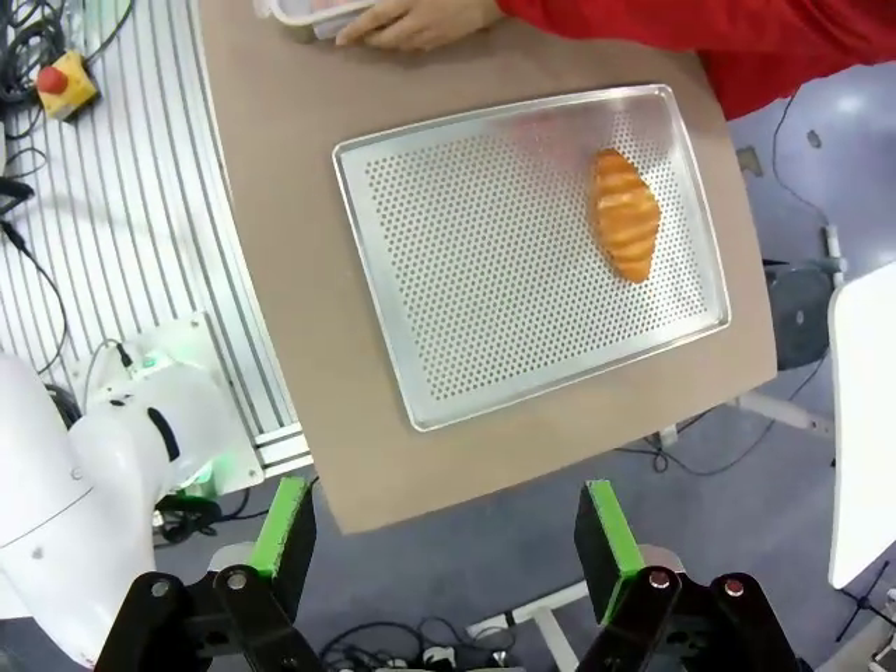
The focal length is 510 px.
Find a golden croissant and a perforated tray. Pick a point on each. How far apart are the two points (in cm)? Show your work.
Golden croissant: pixel (623, 203), depth ≈ 49.0 cm
Perforated tray: pixel (501, 307), depth ≈ 52.8 cm
Difference in the image plane ≈ 16.5 cm
Depth difference = 52.8 - 49.0 = 3.8 cm
Total distance = √(difference in the image plane² + depth difference²) = √(16.5² + 3.8²) = 16.9 cm
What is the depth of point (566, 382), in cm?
53.4
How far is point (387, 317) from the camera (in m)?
0.511
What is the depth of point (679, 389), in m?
0.573
